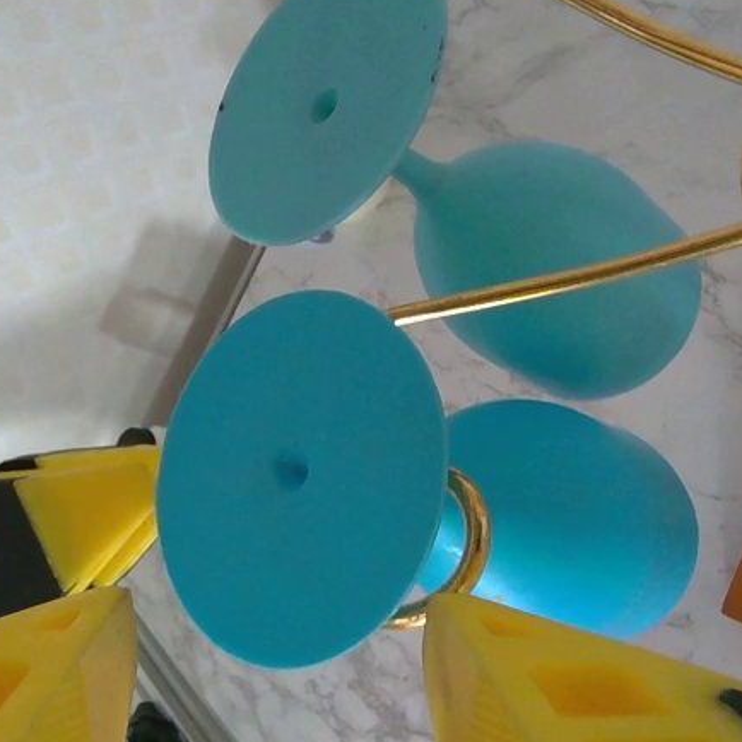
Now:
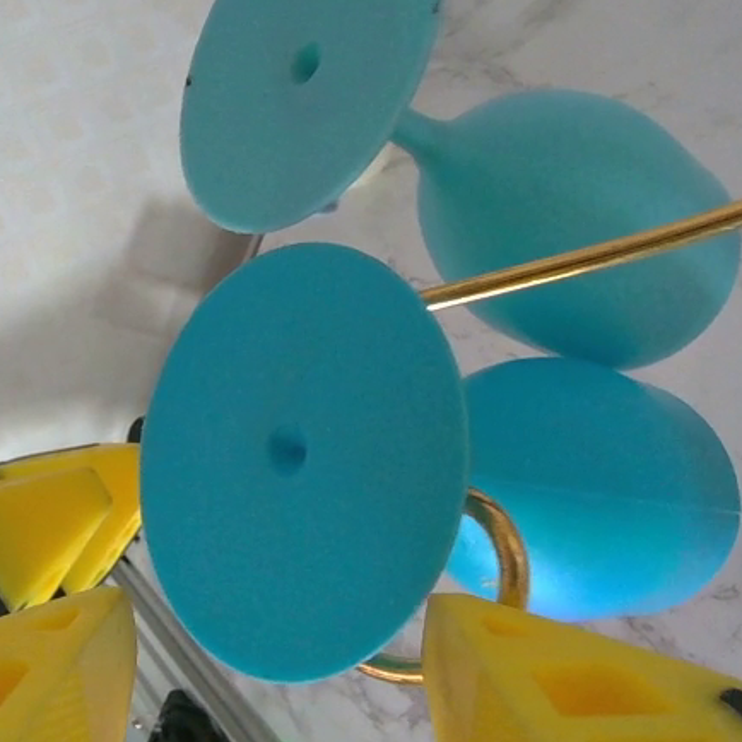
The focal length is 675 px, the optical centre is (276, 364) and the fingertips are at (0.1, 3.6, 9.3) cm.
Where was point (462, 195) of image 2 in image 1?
[455, 229]
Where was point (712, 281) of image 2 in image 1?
[672, 320]
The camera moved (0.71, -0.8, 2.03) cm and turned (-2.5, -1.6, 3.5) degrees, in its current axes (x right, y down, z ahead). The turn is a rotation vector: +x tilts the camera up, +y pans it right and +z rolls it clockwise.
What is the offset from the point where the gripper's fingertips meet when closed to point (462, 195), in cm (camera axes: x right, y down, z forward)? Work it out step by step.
In image 1: (455, 229)
Lens distortion: small
Without the rotation = (455, 229) rotated by (2.5, 1.6, -3.5) degrees = (468, 185)
Disparity in y = 185 − 195 = -10 px
Pixels from centre = 185 − 364 = -179 px
Depth = (focal length × move down − pixels from centre × move ahead) ÷ disparity = (675 × (-0.8) − (-179) × 2.03) ÷ (-10) = (-540 − (-363.37)) ÷ (-10) = -176.63 ÷ (-10) = 17.7 cm
Right of the camera = (x − centre x) × depth ÷ focal length = (462 − 276) × 17.7 ÷ 675 = 4.9 cm
Down from the camera = (y − centre y) × depth ÷ focal length = (195 − 364) × 17.7 ÷ 675 = -4.4 cm
Offset = (right, down, depth) − fingertips = (4.9, -4.4, 17.7) − (0.1, 3.6, 9.3) = (4.8, -8.0, 8.4) cm
Is that point where the fingertips would close? no
